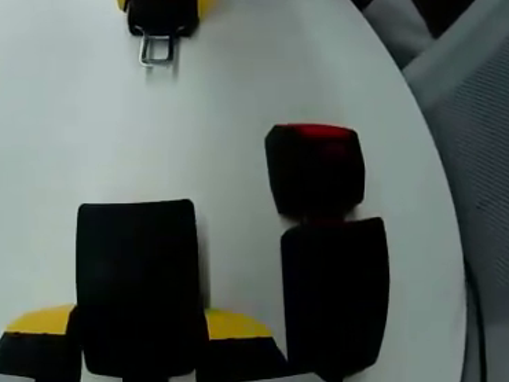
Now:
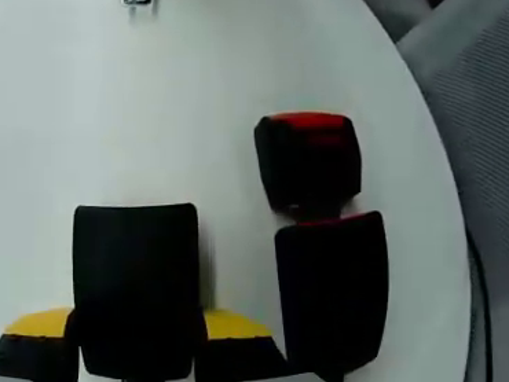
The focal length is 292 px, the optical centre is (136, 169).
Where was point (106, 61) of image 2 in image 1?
[122, 69]
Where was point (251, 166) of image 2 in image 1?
[258, 174]
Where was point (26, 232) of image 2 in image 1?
[35, 228]
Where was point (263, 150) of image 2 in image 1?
[272, 156]
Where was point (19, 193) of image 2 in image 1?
[31, 189]
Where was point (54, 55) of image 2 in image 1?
[71, 61]
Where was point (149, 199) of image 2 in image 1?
[159, 201]
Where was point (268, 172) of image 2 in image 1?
[276, 178]
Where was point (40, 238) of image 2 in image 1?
[49, 234]
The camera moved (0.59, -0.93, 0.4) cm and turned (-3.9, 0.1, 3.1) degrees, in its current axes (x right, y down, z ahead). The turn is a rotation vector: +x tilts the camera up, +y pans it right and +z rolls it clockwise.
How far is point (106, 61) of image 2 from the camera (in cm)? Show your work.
Match in image 1: (122, 69)
Lens distortion: too large to triangulate
Estimated depth ≈ 18.3 cm
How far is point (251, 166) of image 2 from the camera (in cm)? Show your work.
Match in image 1: (258, 174)
Lens distortion: too large to triangulate
Estimated depth ≈ 14.4 cm
